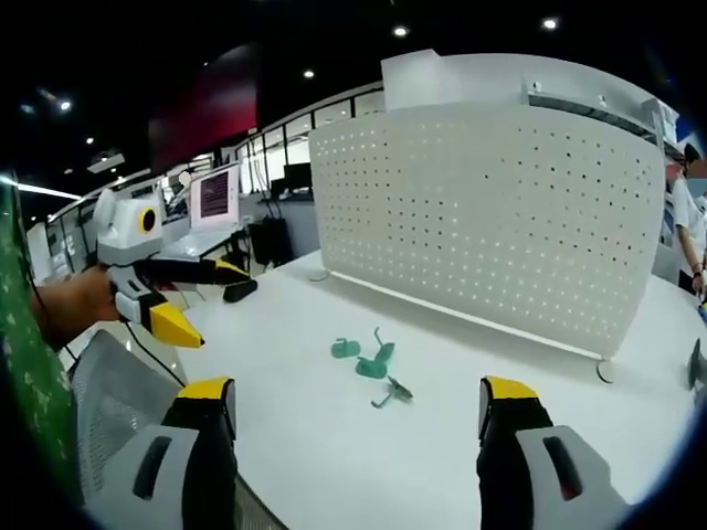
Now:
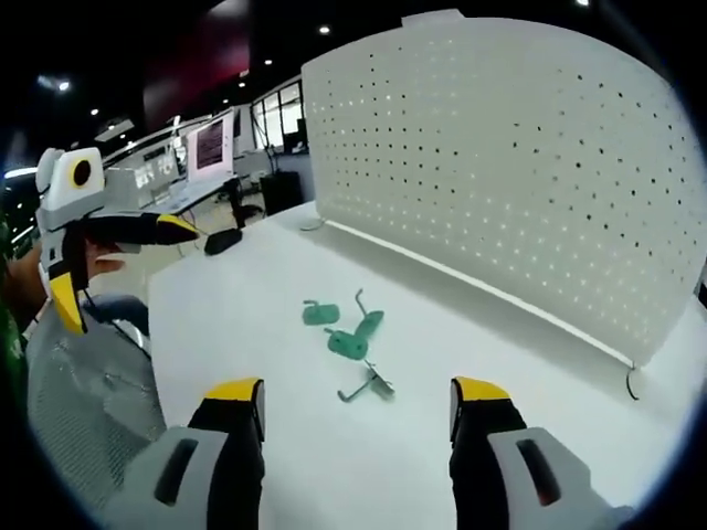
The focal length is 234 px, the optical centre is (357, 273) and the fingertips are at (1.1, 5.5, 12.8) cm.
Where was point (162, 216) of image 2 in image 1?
[219, 263]
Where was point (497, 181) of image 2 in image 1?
[480, 224]
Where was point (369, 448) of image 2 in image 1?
[401, 438]
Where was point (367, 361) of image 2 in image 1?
[389, 377]
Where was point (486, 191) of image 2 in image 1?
[471, 232]
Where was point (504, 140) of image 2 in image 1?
[483, 191]
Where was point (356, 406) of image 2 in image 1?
[385, 411]
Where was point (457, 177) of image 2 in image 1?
[445, 225]
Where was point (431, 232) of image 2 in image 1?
[424, 272]
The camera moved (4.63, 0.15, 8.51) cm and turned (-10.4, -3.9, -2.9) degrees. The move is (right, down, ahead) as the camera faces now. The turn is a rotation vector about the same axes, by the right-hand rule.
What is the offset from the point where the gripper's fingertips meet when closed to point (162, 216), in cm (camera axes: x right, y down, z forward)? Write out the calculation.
In image 1: (219, 263)
Lens distortion: too large to triangulate
Depth by eye ~ 15.8 cm
Right of the camera ~ -18.2 cm
Down from the camera ~ -5.3 cm
Offset = (right, down, depth) - fingertips = (-18.2, -5.3, 15.8) - (1.1, 5.5, 12.8) = (-19.3, -10.8, 3.0) cm
Between the fingers? no
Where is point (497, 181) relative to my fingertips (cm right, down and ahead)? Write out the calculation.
In image 1: (480, 224)
Lens distortion: too large to triangulate
Depth by eye ~ 22.2 cm
Right of the camera ~ 16.4 cm
Down from the camera ~ -10.7 cm
Offset = (right, down, depth) - fingertips = (16.4, -10.7, 22.2) - (1.1, 5.5, 12.8) = (15.3, -16.2, 9.4) cm
Between the fingers? no
